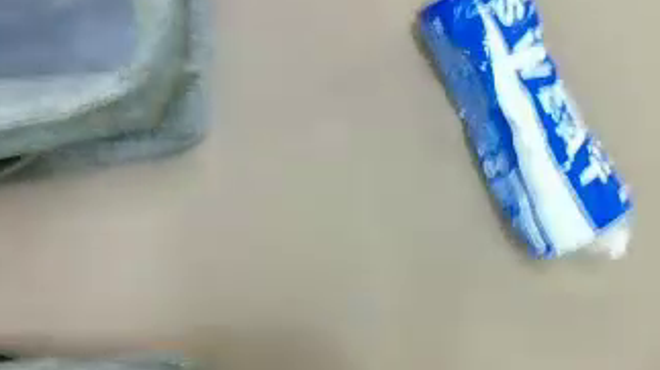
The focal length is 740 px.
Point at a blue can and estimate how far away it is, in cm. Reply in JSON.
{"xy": [554, 182], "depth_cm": 30.6}
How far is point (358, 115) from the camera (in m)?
0.339
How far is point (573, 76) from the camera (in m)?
0.363
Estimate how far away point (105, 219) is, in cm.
31.1
